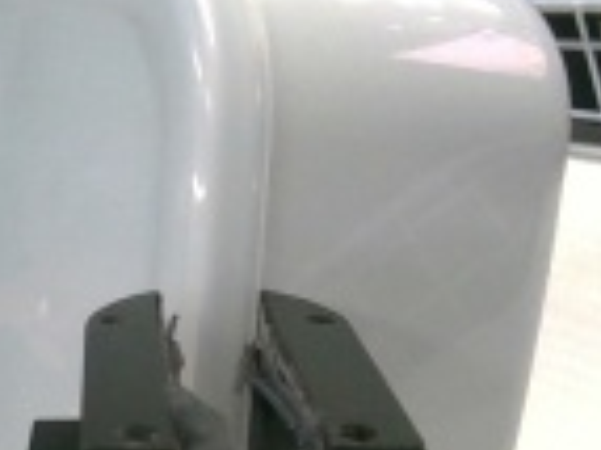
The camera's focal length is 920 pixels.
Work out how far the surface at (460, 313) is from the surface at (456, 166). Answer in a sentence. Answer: The estimated distance from the surface at (456, 166) to the surface at (460, 313) is 2.8 centimetres.
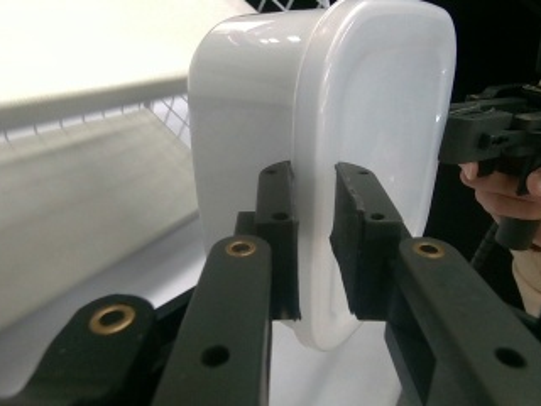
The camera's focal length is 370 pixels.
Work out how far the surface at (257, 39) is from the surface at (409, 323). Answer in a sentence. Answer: The estimated distance from the surface at (409, 323) to the surface at (257, 39) is 11.1 centimetres.
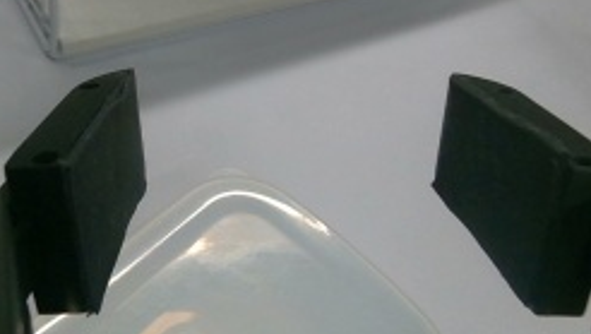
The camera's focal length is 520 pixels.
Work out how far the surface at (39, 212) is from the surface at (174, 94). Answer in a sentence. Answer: The estimated distance from the surface at (174, 94) to the surface at (39, 212) is 21.0 centimetres.
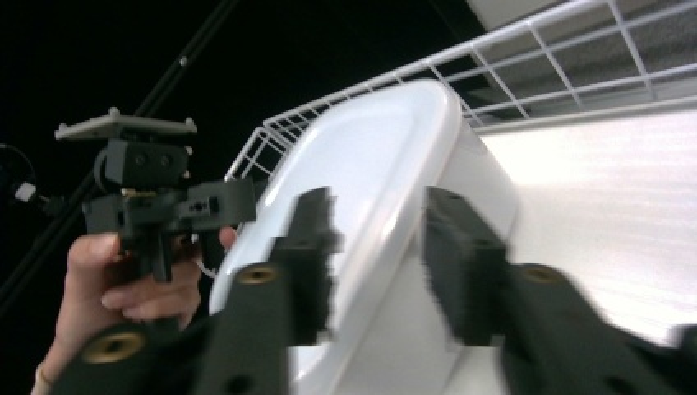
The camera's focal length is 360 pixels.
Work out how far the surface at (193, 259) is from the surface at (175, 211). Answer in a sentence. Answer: The estimated distance from the surface at (175, 211) to the surface at (193, 259) is 6.5 centimetres.
